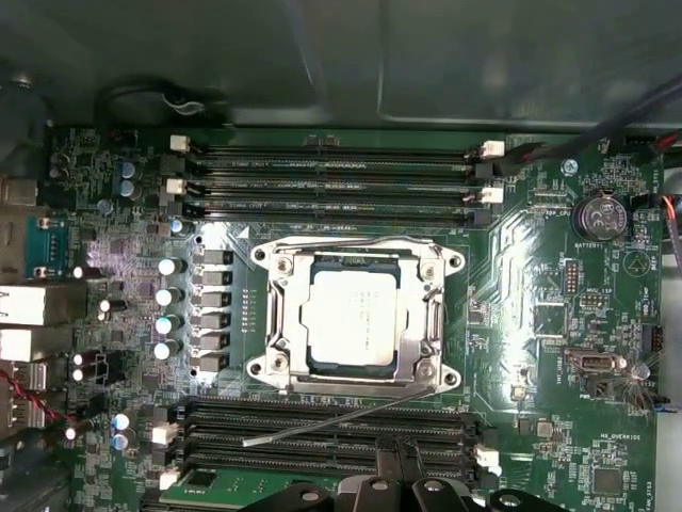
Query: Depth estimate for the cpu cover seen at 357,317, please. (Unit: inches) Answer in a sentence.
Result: The cpu cover seen at 357,317 is at a depth of 7.7 in.
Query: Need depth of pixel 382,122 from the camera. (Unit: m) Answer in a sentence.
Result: The distance from the camera to pixel 382,122 is 0.200 m.
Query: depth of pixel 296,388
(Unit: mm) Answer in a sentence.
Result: The camera sees pixel 296,388 at a depth of 204 mm.
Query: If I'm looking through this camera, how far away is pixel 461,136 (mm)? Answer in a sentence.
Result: Pixel 461,136 has a depth from the camera of 202 mm.
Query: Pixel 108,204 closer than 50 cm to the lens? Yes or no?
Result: yes
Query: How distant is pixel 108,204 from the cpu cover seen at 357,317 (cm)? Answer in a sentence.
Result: Taking depth into account, the cpu cover seen at 357,317 and pixel 108,204 are 13.7 cm apart.
